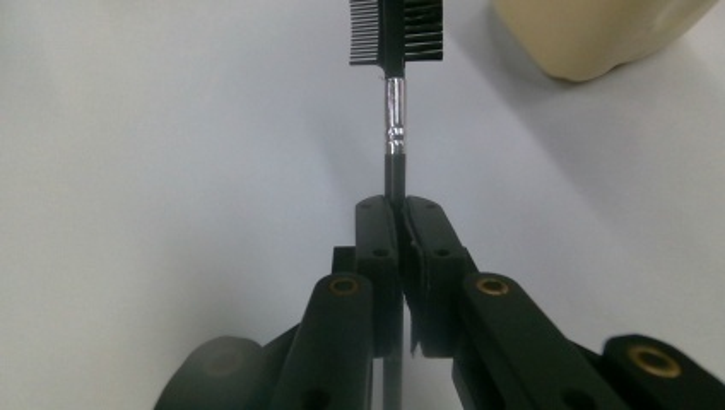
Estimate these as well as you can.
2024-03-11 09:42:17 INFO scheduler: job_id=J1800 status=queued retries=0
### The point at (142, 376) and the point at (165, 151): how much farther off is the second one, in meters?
0.038 meters

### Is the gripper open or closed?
Closed on a thin handle

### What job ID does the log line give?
The job ID in the log line is J1800.

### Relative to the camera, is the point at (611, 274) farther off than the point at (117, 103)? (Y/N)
N

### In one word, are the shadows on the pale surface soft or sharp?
Soft

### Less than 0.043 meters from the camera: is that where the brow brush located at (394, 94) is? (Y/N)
N

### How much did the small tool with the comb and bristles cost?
I can't tell its price from the photo.

